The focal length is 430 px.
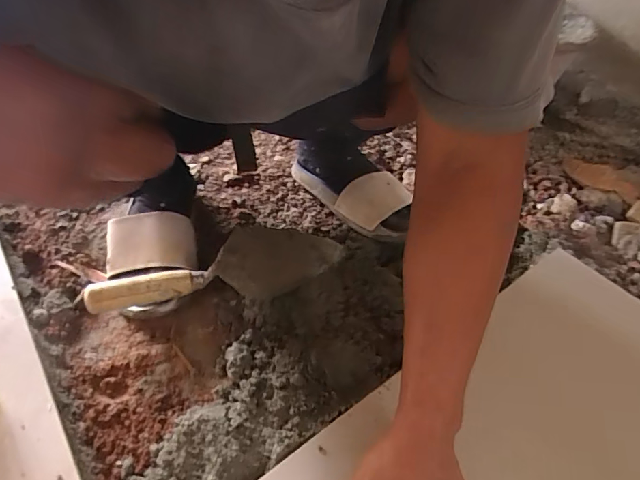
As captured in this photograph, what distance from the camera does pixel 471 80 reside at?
25.9 cm

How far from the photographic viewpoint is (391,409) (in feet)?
1.371

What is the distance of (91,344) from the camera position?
496 mm

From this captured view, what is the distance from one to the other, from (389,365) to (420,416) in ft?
0.564

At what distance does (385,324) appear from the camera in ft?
1.690

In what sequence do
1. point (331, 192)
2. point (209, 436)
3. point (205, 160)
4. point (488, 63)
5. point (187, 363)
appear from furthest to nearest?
point (205, 160)
point (331, 192)
point (187, 363)
point (209, 436)
point (488, 63)

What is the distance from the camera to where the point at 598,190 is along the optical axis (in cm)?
68.3

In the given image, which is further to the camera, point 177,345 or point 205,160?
point 205,160

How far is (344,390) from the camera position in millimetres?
456

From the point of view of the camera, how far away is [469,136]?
0.958 ft

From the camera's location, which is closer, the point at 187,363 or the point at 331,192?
the point at 187,363

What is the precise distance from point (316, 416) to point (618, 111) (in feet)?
2.433

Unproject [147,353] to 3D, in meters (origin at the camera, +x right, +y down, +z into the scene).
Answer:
(-0.197, 0.130, 0.489)

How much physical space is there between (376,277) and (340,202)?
139 millimetres

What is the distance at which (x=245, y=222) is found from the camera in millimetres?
632

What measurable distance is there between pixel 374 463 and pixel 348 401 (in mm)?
110

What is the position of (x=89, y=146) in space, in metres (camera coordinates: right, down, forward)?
(-0.151, -0.062, 0.281)

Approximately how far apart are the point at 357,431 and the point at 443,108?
30.0 centimetres

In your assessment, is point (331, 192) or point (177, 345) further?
point (331, 192)

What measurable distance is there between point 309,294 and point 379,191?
0.199 m

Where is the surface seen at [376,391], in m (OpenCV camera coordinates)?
(0.058, 0.155, 0.437)

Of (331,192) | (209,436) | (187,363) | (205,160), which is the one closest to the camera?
(209,436)

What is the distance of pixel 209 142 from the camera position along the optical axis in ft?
1.686
